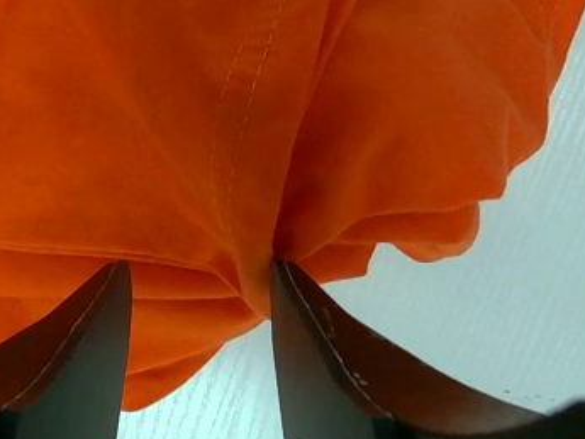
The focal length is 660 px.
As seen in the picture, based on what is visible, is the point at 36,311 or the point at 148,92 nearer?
the point at 148,92

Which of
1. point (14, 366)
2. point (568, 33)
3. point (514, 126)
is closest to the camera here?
point (14, 366)

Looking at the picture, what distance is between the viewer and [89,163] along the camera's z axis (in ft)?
0.615

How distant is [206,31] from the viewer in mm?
161

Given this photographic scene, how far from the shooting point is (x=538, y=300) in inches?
10.22

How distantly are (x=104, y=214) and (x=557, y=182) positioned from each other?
154mm

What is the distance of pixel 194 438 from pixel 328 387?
0.215m

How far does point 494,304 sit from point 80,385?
7.87 inches

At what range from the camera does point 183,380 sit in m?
0.235

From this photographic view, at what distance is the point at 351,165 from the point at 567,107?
106 mm

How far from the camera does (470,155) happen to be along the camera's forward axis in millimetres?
160

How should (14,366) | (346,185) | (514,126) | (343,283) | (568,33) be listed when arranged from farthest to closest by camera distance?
(343,283)
(568,33)
(514,126)
(346,185)
(14,366)

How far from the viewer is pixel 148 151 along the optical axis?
7.23 inches

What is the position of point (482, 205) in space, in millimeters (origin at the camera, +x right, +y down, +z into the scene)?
(65, -5, 242)

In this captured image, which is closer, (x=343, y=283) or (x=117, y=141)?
(x=117, y=141)

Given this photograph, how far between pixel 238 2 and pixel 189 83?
23mm

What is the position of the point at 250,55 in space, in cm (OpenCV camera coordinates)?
(-1.0, -4.0, 15.9)

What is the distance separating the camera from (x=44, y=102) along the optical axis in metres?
0.183

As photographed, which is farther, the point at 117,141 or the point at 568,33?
the point at 568,33

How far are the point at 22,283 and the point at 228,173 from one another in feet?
0.274

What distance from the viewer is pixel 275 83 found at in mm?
158

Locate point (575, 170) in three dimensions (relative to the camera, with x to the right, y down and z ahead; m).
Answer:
(0.095, -0.017, 0.238)

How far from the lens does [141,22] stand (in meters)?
0.165
